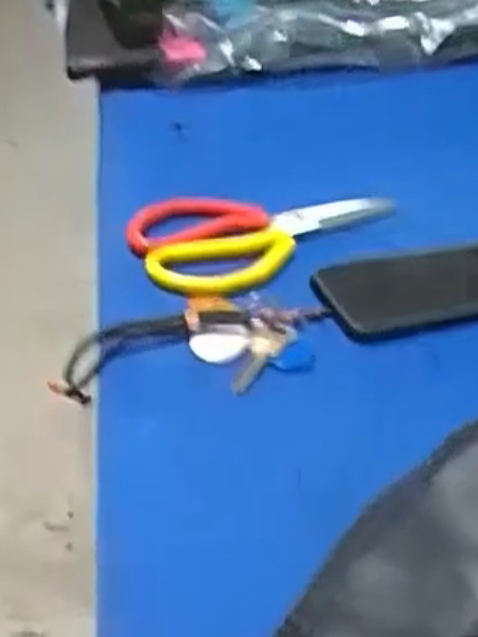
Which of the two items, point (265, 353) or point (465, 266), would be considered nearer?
point (265, 353)

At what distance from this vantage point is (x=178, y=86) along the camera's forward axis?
2.946 feet

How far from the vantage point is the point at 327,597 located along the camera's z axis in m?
0.431

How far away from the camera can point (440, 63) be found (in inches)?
38.83

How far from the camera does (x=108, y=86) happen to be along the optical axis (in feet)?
2.893

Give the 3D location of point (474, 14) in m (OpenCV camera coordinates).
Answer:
(0.248, -0.320, 1.016)

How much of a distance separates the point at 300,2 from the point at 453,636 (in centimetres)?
72.4

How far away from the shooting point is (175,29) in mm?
899

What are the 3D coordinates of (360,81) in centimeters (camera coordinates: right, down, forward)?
(12.2, -23.9, 96.5)

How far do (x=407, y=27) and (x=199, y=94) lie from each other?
0.240 meters

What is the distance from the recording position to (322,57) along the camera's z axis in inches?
37.30

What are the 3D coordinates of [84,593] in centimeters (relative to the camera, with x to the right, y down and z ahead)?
(-22.2, 39.6, 131.0)

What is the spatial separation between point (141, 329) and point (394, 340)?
0.535 feet

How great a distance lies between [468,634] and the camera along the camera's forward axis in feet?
1.356

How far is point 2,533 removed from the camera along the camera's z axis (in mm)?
1414

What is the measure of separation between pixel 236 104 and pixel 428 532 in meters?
0.558

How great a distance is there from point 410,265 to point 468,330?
0.220 ft

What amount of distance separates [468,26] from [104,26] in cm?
39.5

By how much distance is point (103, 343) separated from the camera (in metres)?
0.582
